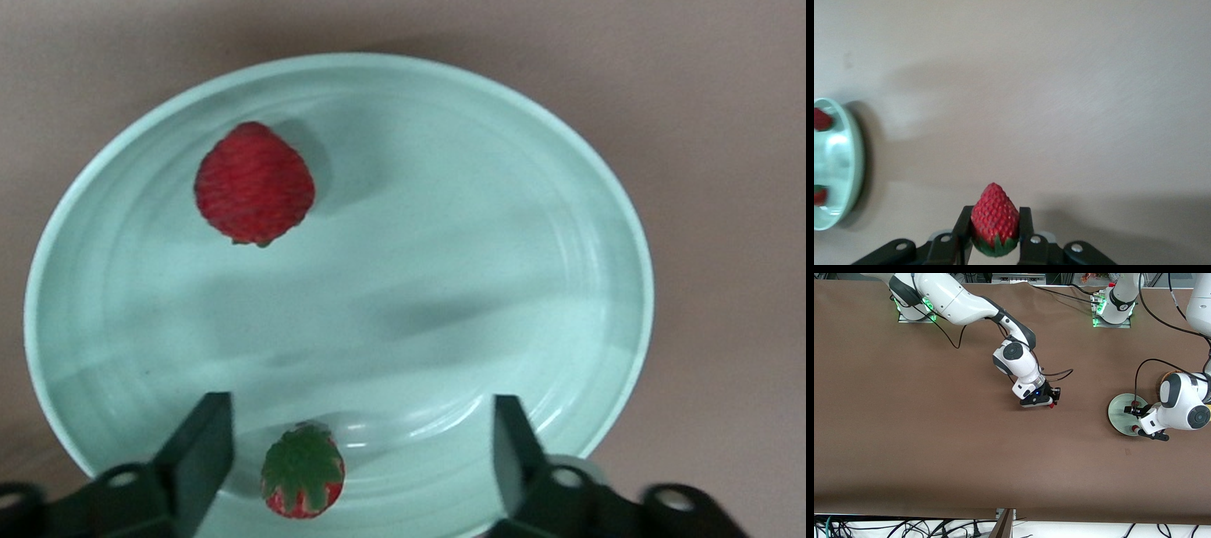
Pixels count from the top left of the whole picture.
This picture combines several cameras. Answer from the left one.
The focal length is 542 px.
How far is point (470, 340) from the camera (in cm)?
20.2
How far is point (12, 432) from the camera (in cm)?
20.1
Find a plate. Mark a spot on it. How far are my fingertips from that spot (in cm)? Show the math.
Where the fingertips would meet: at (363, 414), depth ≈ 16.4 cm
Plate: at (532, 247), depth ≈ 18.7 cm
Forward = object depth - fingertip depth = 18.7 - 16.4 = 2.3 cm
Right of the fingertips ≈ 5.7 cm
Down from the fingertips ≈ -4.9 cm
Distance = √(forward² + right² + down²) = √(2.3² + 5.7² + (-4.9)²) = 7.9 cm
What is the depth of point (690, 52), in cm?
17.3
